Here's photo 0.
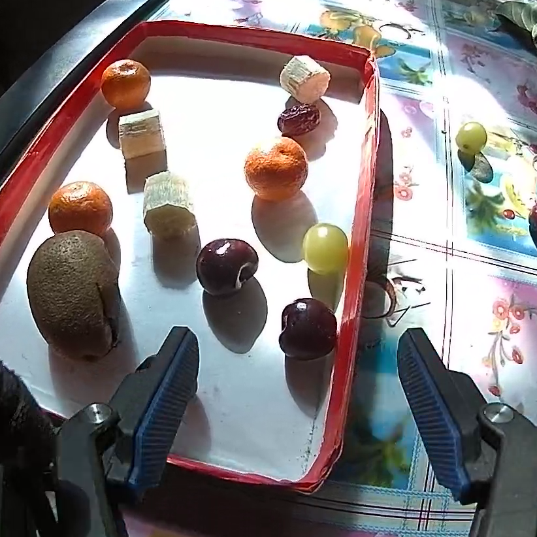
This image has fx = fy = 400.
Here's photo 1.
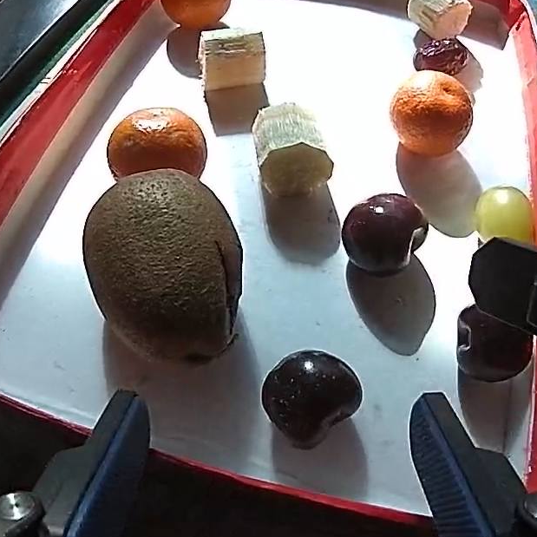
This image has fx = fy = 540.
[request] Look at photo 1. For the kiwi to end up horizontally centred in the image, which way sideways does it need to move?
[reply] Right
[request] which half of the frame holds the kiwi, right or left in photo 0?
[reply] Left
